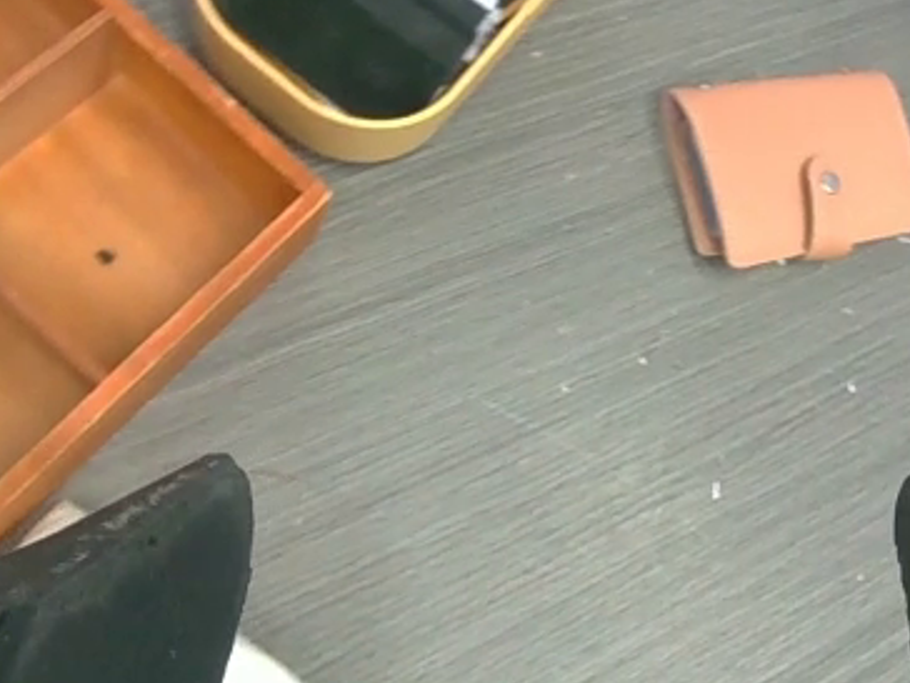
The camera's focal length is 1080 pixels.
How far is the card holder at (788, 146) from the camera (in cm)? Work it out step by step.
Actual size ≈ 7.8 cm
Edge pixels: (787, 78), (805, 259)
Size in pixels = √((805 − 787)² + (259 − 78)²) = 182 px
Depth = focal length × actual size ÷ size in pixels = 1080 × 7.8 ÷ 182 = 46.3 cm
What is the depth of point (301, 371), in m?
0.38
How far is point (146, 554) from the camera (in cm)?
11.2
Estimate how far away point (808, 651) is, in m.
0.42
